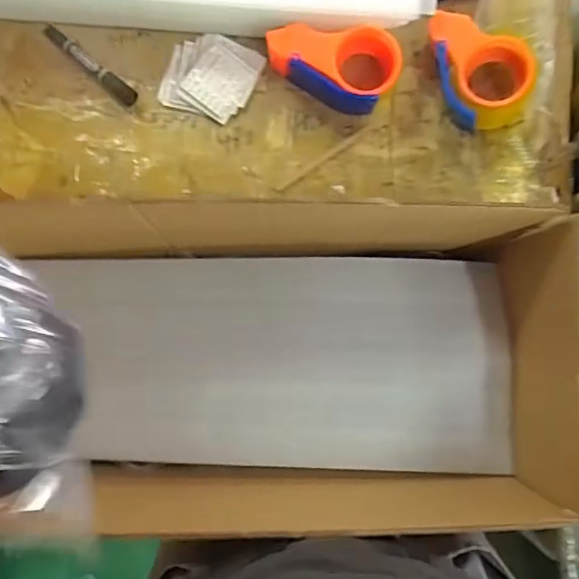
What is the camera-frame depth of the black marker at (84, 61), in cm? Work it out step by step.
Opposite edges: (44, 27), (136, 103)
Actual size parallel to the image plane ≈ 14.7 cm
Apparent size = √((136 − 44)² + (103 − 27)²) = 119 px
Focal length ≈ 560 px
Depth = focal length × actual size / apparent size = 560 × 14.7 / 119 = 69.2 cm
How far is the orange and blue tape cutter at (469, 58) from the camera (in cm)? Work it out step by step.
Opposite edges: (463, 14), (464, 130)
Actual size parallel to the image plane ≈ 13.5 cm
Apparent size = √((464 − 463)² + (130 − 14)²) = 116 px
Depth = focal length × actual size / apparent size = 560 × 13.5 / 116 = 65.2 cm
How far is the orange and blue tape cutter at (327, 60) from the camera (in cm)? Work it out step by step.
Opposite edges: (268, 59), (403, 62)
Actual size parallel to the image plane ≈ 16.1 cm
Apparent size = √((403 − 268)² + (62 − 59)²) = 135 px
Depth = focal length × actual size / apparent size = 560 × 16.1 / 135 = 66.8 cm
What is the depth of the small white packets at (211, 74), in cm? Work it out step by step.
Opposite edges: (170, 61), (253, 92)
Actual size parallel to the image plane ≈ 11.1 cm
Apparent size = √((253 − 170)² + (92 − 61)²) = 89 px
Depth = focal length × actual size / apparent size = 560 × 11.1 / 89 = 69.8 cm
